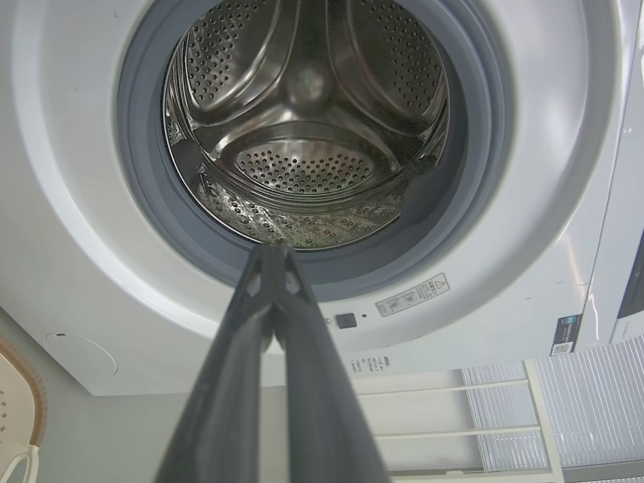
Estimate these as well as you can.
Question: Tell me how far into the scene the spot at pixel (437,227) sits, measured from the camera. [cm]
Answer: The depth is 34 cm.

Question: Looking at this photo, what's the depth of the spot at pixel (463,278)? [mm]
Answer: Estimated at 379 mm.

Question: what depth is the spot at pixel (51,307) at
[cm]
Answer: That's 40 cm.

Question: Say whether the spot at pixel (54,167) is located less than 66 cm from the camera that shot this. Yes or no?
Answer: yes

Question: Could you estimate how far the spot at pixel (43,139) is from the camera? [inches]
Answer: It's about 11 in away.

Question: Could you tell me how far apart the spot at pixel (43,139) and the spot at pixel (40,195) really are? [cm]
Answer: Looks like 6 cm.

